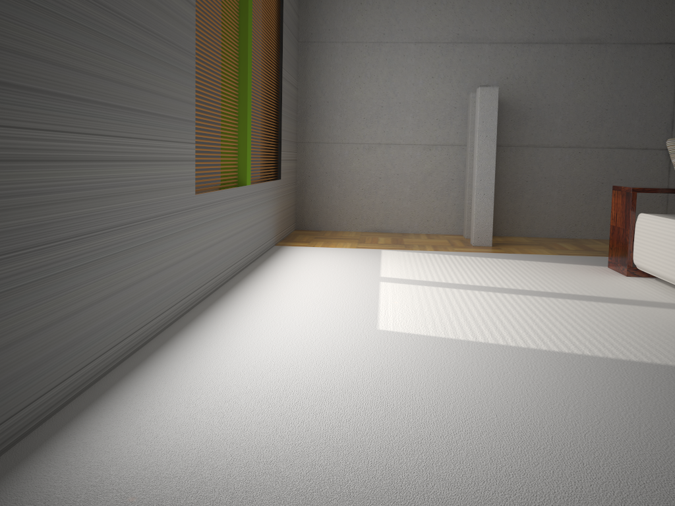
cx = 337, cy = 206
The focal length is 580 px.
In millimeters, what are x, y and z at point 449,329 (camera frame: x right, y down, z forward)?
(593, 655, 3091)

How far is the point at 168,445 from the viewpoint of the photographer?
179 cm

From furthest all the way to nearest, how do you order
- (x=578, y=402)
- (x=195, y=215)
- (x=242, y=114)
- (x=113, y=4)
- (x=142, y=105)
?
1. (x=242, y=114)
2. (x=195, y=215)
3. (x=142, y=105)
4. (x=113, y=4)
5. (x=578, y=402)

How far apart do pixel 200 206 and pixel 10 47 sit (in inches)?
73.0

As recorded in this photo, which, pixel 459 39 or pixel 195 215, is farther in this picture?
pixel 459 39

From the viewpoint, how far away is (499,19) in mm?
6904

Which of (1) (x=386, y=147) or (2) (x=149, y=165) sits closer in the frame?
(2) (x=149, y=165)

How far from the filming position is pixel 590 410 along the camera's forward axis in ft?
6.94

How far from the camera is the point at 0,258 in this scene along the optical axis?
1684 mm

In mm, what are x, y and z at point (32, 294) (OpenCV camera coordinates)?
(-964, 280, 1842)

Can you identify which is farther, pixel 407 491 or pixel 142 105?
pixel 142 105

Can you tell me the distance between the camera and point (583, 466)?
172 centimetres

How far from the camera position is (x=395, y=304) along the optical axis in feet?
11.9

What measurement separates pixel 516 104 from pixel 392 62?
1566 mm

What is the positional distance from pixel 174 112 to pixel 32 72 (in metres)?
1.22

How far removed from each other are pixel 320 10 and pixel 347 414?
19.4 ft

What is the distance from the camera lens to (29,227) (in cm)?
182

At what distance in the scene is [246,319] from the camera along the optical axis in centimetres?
320

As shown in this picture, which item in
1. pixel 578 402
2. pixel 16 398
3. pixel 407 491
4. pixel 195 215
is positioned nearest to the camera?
pixel 407 491

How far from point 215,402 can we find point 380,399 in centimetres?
60

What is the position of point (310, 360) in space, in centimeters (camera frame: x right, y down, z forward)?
(-12, 68, 258)

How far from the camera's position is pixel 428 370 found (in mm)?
2480

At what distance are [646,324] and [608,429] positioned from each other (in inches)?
61.0
